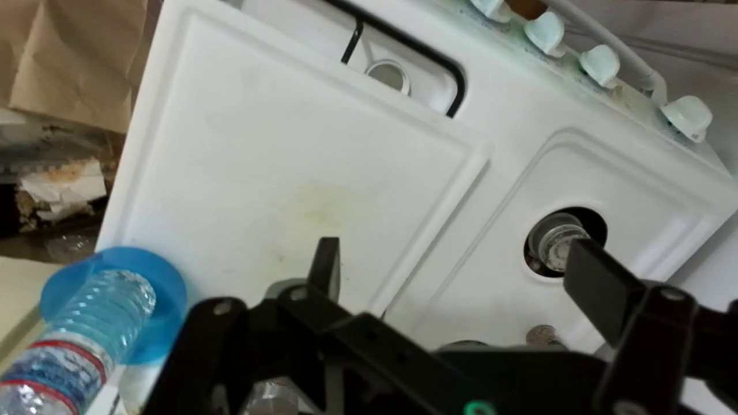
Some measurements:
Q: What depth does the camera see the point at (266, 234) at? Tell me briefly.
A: It's about 40.8 cm away.
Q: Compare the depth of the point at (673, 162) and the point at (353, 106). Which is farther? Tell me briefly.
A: Looks like the point at (673, 162).
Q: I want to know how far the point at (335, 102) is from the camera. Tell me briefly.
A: Roughly 35.5 cm from the viewpoint.
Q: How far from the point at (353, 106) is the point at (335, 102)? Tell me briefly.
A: Somewhere around 1.5 cm.
